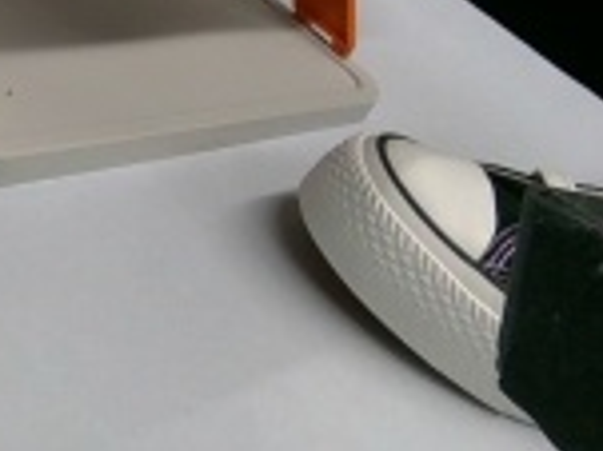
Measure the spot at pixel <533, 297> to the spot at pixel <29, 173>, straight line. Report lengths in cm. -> Around 18.7 cm, point to point.
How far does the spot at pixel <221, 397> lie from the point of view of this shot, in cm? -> I'd say 23.5 cm.
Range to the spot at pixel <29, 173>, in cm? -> Looks like 25.6 cm.
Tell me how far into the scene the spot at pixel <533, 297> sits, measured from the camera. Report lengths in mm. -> Roughly 104 mm from the viewpoint.
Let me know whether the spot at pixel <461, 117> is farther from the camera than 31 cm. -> yes
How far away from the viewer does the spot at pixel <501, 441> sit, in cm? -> Estimated at 28.6 cm.
